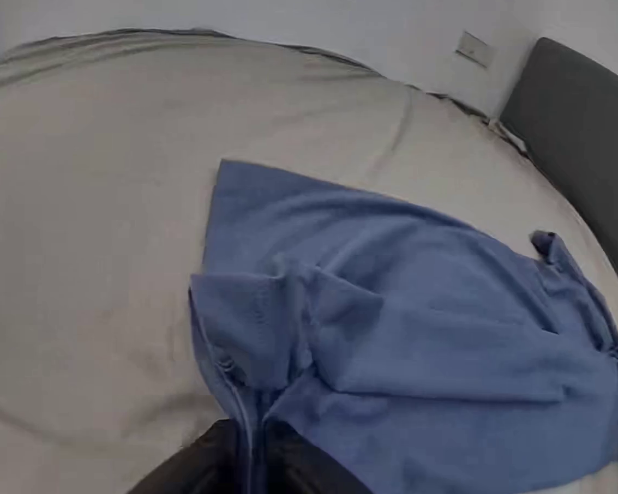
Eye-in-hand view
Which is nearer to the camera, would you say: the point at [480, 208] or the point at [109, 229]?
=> the point at [109, 229]
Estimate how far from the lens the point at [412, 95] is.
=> 0.900 m
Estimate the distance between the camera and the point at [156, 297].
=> 0.174 m
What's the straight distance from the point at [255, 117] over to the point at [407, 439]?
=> 0.397 m
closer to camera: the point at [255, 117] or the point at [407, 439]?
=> the point at [407, 439]
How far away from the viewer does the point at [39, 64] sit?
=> 0.451 m
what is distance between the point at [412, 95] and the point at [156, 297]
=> 0.990 m
